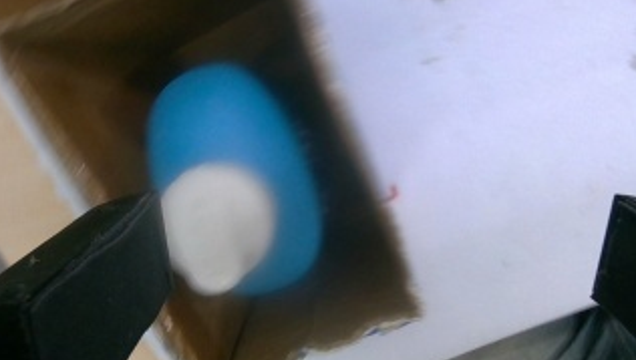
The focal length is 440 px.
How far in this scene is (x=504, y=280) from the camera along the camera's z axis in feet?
1.06

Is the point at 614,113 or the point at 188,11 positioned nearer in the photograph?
the point at 188,11

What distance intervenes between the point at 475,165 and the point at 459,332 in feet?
0.44

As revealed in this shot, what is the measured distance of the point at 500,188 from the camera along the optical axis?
30.9 cm

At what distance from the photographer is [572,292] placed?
32.2 cm

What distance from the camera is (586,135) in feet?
0.98

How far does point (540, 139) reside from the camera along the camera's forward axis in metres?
0.30

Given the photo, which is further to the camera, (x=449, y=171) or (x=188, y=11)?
(x=449, y=171)

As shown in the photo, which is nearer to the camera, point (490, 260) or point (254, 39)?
point (254, 39)

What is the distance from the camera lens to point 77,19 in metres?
0.15

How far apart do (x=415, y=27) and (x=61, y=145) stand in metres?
0.23

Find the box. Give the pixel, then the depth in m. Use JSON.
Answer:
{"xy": [95, 71], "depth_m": 0.192}

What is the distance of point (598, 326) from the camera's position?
48.1 cm

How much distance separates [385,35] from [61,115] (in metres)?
0.21

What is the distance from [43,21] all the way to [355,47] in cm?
19.4

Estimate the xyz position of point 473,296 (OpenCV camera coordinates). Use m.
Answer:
(0.120, 0.090, 0.327)

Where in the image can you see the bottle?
(244,192)

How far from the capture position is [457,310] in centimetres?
33.0

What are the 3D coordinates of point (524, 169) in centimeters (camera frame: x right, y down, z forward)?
(14.8, -0.7, 30.5)
